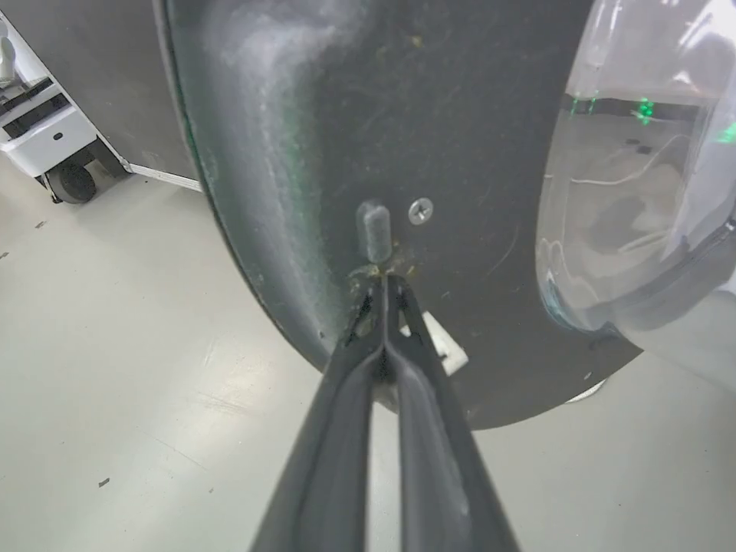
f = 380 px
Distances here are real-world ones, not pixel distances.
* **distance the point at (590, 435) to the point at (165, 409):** 77 centimeters.
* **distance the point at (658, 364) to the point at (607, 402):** 10 centimeters.
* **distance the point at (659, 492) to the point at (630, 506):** 4 centimeters.
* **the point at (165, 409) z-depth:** 79 centimeters.
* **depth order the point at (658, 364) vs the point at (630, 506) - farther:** The point at (658, 364).
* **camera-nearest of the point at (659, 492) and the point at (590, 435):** The point at (659, 492).
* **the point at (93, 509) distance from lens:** 69 centimeters.
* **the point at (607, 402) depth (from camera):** 51 centimeters.
